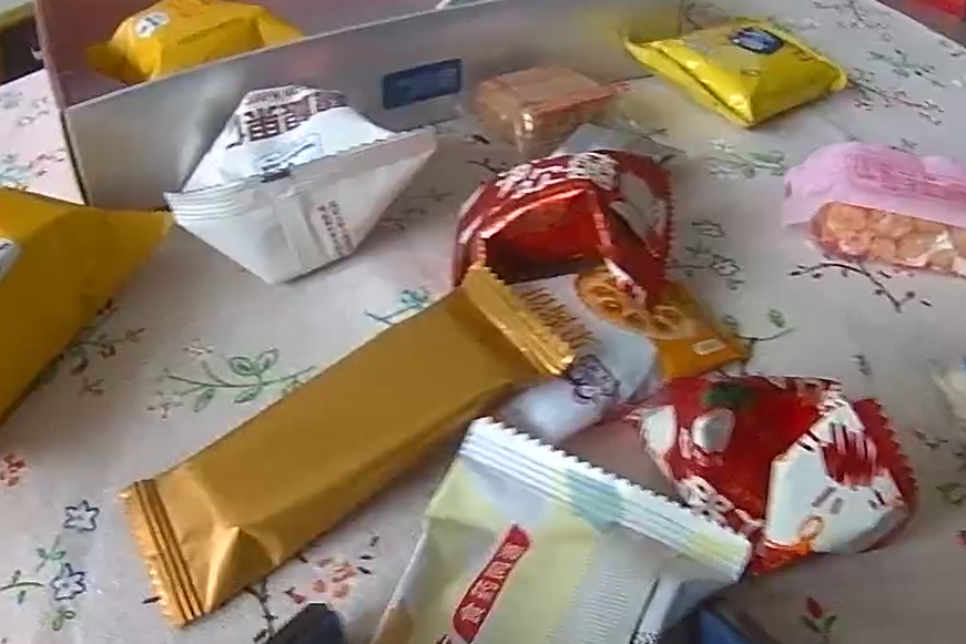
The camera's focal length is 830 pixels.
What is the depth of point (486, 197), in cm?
21.8
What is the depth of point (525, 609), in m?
0.148
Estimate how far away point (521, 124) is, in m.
0.264
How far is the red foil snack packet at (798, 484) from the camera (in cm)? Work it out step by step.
Actual span ≈ 4.3 cm
Edges: (730, 375), (841, 552)
Span in pixels = √((841 - 730)² + (552 - 375)²) = 209 px
Depth = focal length × actual span / span in pixels = 830 × 4.3 / 209 = 17.1 cm
